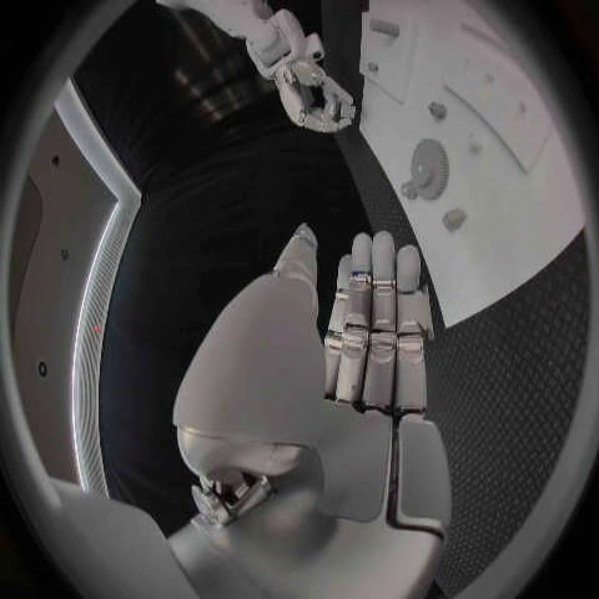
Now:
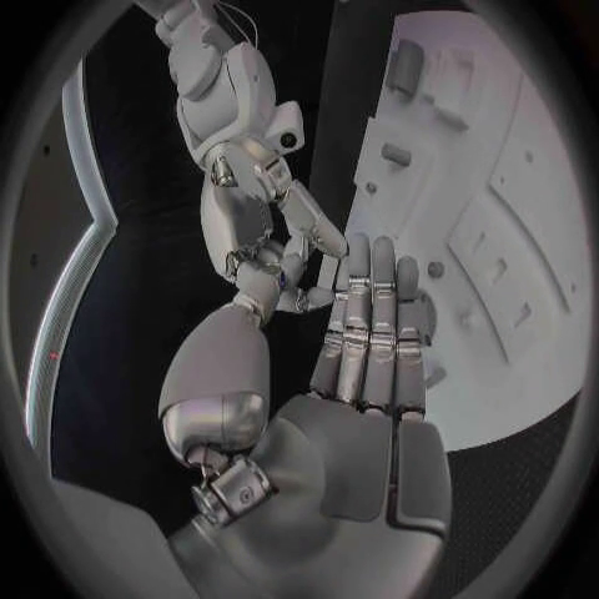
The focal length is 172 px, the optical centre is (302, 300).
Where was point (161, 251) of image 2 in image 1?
[189, 201]
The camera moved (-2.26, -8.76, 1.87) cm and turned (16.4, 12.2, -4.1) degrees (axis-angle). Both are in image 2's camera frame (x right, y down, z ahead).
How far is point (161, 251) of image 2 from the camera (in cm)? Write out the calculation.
Match in image 1: (189, 201)
Lens distortion: too large to triangulate
Depth ≈ 96.5 cm
